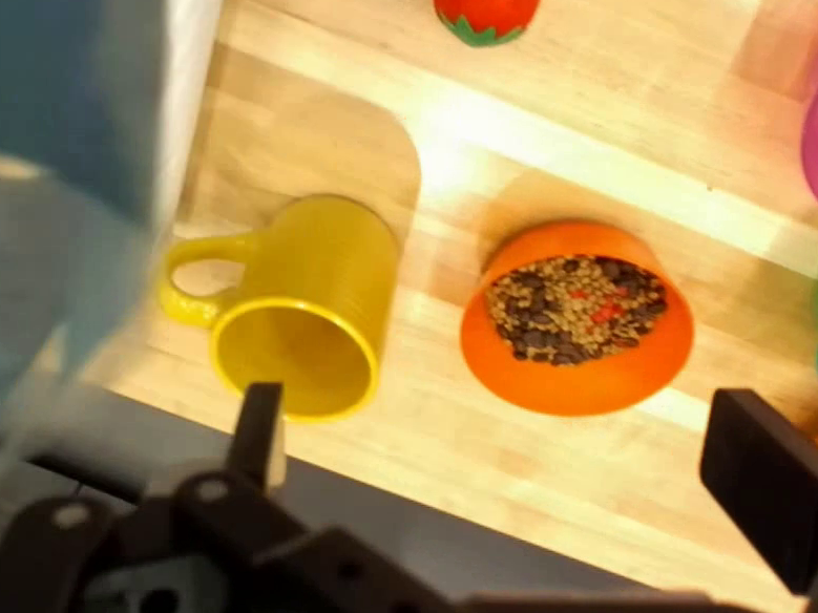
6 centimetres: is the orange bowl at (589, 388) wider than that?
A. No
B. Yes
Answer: B.
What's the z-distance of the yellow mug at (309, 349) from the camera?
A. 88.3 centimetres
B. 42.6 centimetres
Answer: B.
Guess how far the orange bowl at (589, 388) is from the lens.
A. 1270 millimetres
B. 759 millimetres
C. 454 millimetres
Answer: C.
